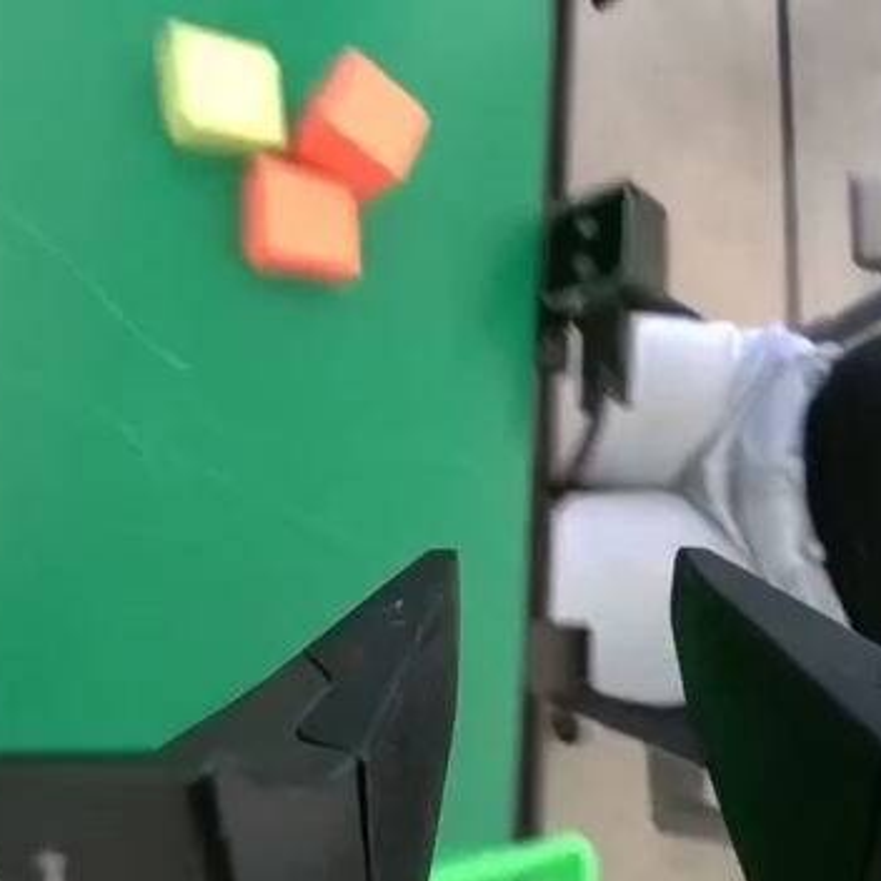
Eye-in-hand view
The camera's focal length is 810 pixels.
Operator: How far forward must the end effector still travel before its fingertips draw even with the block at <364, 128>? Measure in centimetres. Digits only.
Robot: 17
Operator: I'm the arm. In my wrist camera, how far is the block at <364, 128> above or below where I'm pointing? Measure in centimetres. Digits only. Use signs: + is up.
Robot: 7
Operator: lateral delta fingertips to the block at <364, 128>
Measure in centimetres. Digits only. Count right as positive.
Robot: -5
